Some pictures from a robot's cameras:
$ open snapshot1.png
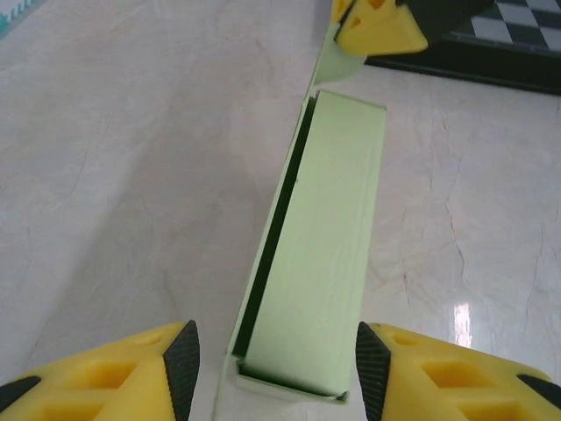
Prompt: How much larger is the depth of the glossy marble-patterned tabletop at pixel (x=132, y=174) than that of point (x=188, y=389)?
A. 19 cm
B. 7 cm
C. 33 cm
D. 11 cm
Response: A. 19 cm

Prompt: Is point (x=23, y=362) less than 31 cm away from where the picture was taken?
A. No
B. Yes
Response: B. Yes

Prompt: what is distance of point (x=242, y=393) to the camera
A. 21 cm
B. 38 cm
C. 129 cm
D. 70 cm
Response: A. 21 cm

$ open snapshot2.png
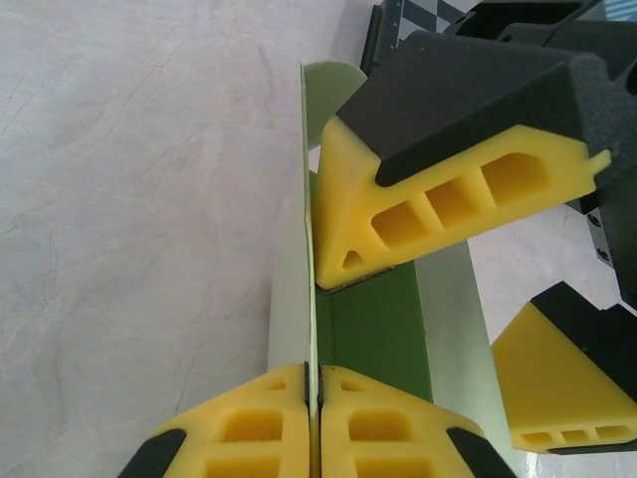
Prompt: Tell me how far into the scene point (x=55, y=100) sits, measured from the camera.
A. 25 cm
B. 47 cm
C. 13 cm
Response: A. 25 cm

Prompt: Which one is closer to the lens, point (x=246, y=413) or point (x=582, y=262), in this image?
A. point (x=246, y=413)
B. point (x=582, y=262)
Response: A. point (x=246, y=413)

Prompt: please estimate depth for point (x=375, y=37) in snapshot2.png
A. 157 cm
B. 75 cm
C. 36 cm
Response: C. 36 cm

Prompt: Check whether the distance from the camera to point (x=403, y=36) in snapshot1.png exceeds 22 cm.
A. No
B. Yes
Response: A. No

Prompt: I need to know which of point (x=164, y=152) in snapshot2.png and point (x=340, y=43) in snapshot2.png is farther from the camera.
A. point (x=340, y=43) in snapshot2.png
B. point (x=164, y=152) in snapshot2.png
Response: A. point (x=340, y=43) in snapshot2.png

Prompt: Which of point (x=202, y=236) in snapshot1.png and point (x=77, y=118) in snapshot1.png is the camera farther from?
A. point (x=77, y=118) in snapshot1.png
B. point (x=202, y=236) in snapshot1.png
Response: A. point (x=77, y=118) in snapshot1.png

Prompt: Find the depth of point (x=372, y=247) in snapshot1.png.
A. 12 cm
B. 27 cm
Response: B. 27 cm

